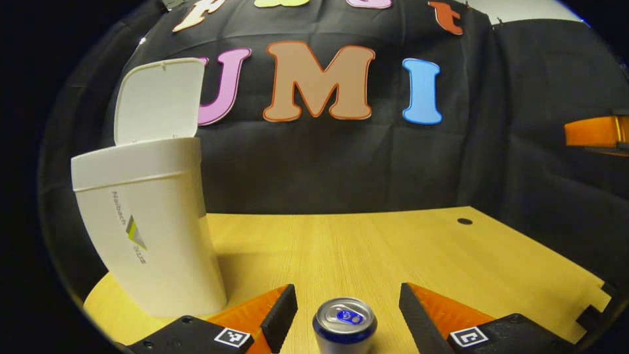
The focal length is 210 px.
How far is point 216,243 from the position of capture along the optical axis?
46.8cm

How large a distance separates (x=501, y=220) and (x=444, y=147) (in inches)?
14.55

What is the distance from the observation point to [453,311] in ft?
0.24

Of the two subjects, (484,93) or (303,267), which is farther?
(484,93)

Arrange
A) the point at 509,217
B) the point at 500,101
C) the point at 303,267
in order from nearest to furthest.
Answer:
the point at 303,267 < the point at 509,217 < the point at 500,101

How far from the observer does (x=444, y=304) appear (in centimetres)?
8.2

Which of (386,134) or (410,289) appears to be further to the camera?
(386,134)

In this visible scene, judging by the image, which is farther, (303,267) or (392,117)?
(392,117)

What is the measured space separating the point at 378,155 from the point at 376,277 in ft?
1.35

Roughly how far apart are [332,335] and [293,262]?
0.920ft

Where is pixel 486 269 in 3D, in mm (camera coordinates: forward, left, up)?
(277, -344, -215)

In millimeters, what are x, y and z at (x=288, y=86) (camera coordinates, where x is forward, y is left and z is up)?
(558, 85, 301)

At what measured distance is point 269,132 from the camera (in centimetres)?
60.1

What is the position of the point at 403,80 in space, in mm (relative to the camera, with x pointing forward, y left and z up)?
(551, -264, 356)

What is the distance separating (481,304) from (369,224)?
1.296 feet

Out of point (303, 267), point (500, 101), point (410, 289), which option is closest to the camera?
point (410, 289)

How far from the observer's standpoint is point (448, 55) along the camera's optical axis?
1.665ft

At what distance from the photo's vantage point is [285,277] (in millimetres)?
341

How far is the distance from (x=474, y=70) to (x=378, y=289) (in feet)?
2.80

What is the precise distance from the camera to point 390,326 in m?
0.20

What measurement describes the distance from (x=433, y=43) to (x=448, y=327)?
0.84 meters

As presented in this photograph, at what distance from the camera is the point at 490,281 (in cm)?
23.9

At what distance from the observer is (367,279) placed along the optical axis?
325 millimetres
